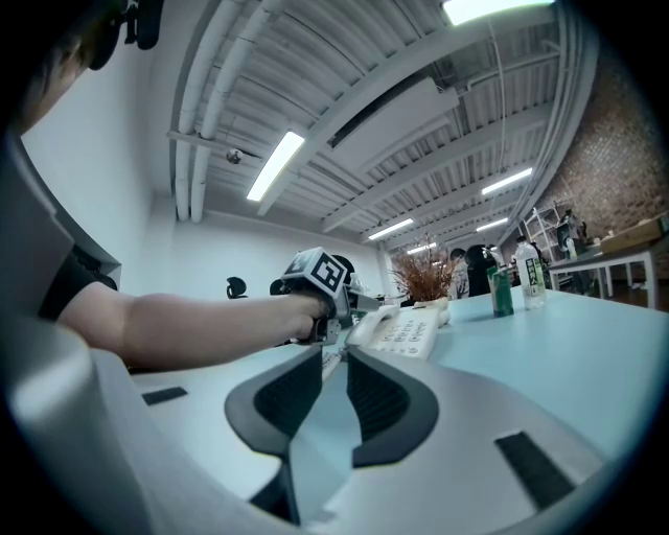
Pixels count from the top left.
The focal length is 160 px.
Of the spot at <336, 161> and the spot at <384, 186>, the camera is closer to the spot at <336, 161>.
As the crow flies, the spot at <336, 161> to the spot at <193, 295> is 309 cm.
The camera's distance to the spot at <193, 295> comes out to 198 cm.
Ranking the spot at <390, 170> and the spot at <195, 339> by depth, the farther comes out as the spot at <390, 170>.
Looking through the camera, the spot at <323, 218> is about 382 cm away.
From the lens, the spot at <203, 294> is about 208 cm away.
